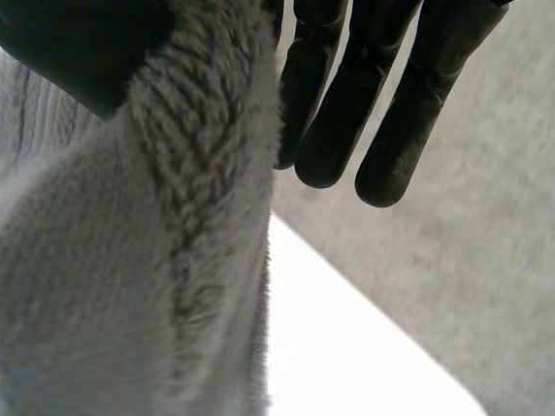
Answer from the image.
[request] Camera-to-point at (502, 371) range? Use centimetres. A rough figure will do. Tell me briefly.
[reply] Around 61 cm.
[request] From this vantage point, how far off is the point at (455, 310)? Use centimetres. A rough figure will do. Tell me briefly.
[reply] Approximately 62 cm.
[request] How far is the point at (285, 382) from where the picture was taken? Use centimetres. A rough figure will do. Tell me briefly.
[reply] Roughly 43 cm from the viewpoint.
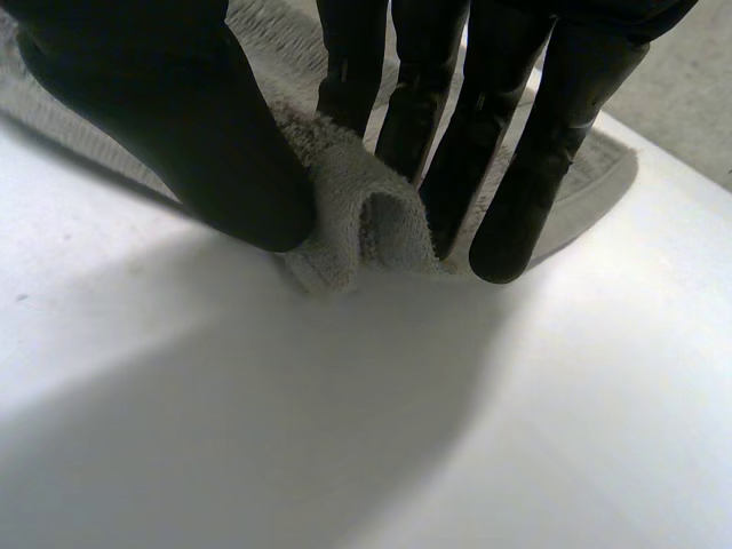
[request] Camera-to-point at (692, 217) range? Use centimetres. A rough figure will do. Tell me briefly.
[reply] Around 42 cm.
[request] From this vantage point, how far off is the point at (698, 153)? Use centimetres. A rough figure will do. Tell me briefly.
[reply] Approximately 51 cm.
[request] How far is the point at (729, 110) from where the picture was taken? Use centimetres. A rough figure will do. Tell me briefly.
[reply] Roughly 48 cm from the viewpoint.
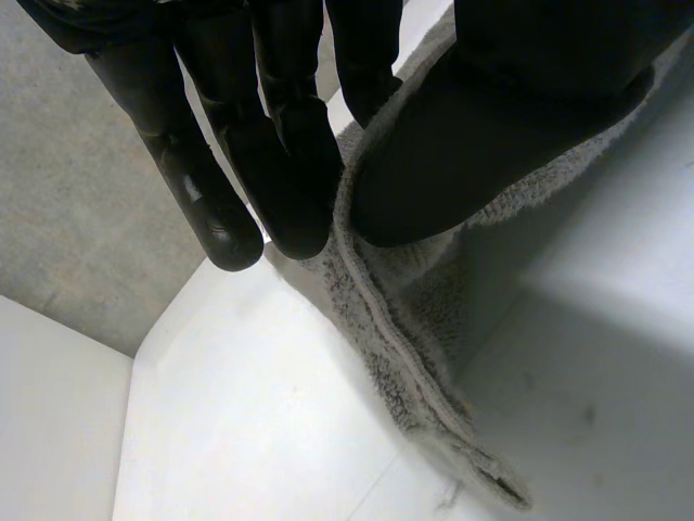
[request] Camera-to-point at (185, 473) range? Use centimetres. A rough figure will do. Tell me briefly.
[reply] Around 31 cm.
[request] From this vantage point, how far off is the point at (90, 159)? Use centimetres. A rough figure will do. Tell me briefly.
[reply] Approximately 57 cm.
[request] How far is the point at (75, 437) from where the picture was taken? Use centimetres. A rough figure will do. Tell me briefly.
[reply] Roughly 43 cm from the viewpoint.
